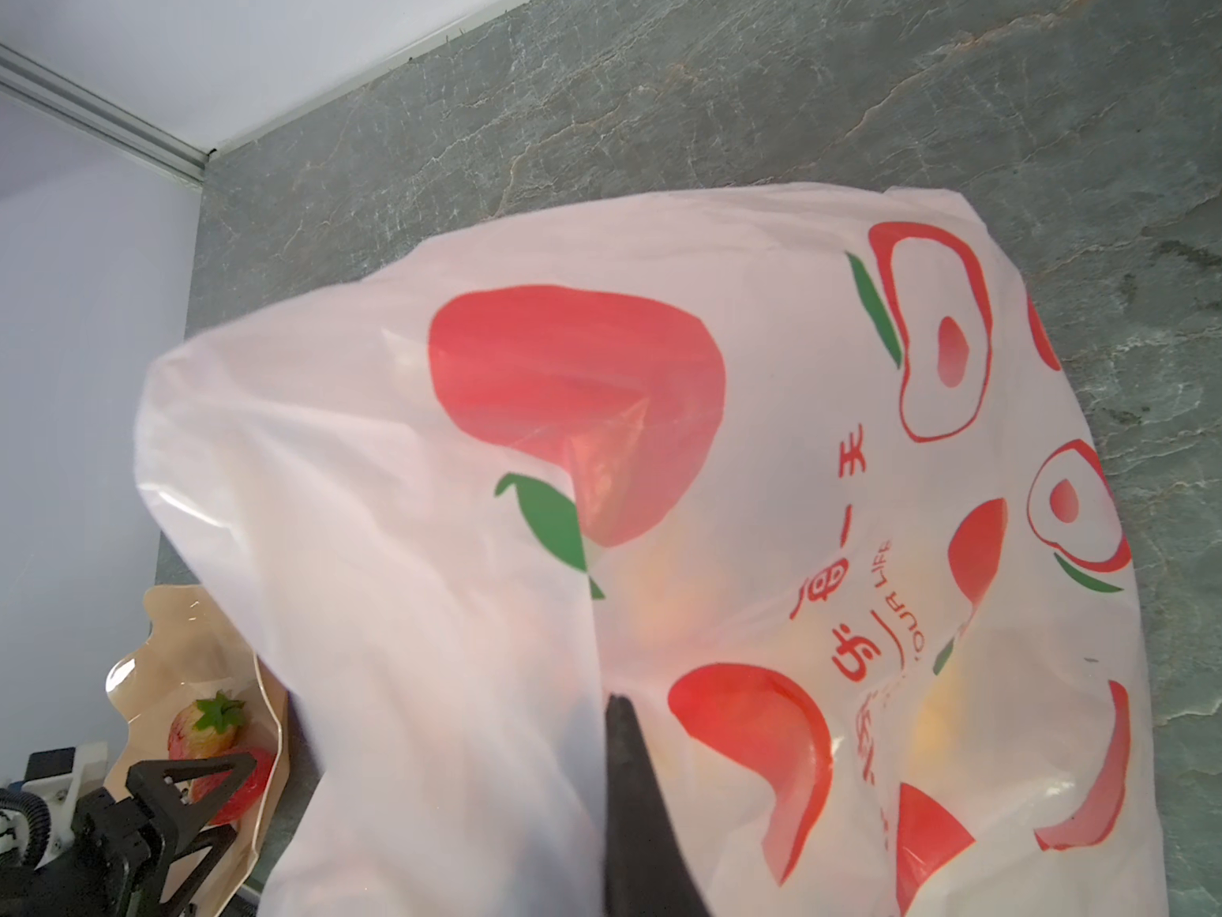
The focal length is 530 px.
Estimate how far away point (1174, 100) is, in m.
0.248
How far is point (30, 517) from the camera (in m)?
0.574
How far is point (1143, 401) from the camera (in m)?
0.240
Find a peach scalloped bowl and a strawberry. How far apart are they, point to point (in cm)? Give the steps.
Peach scalloped bowl: at (192, 658), depth: about 50.6 cm
Strawberry: at (208, 724), depth: about 46.9 cm
Difference in the image plane: about 5.8 cm
Depth difference = 50.6 - 46.9 = 3.7 cm
Distance = sqrt(difference in the image plane^2 + depth difference^2) = sqrt(5.8^2 + 3.7^2) = 6.9 cm
